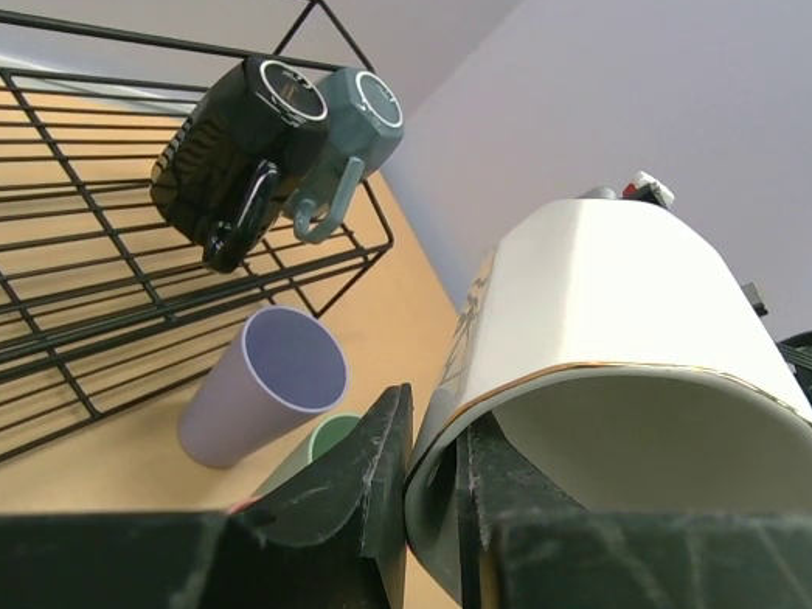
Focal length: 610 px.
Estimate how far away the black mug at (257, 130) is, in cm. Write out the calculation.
Actual span ≈ 12.5 cm
Endpoints: (185, 233), (298, 74)
Apparent span = √((298 − 185)² + (233 − 74)²) = 195 px
Distance from the camera = focal length × actual span / apparent span = 610 × 12.5 / 195 = 39.1 cm
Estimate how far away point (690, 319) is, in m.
0.117
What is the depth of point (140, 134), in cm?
61.2
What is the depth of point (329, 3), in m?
0.668
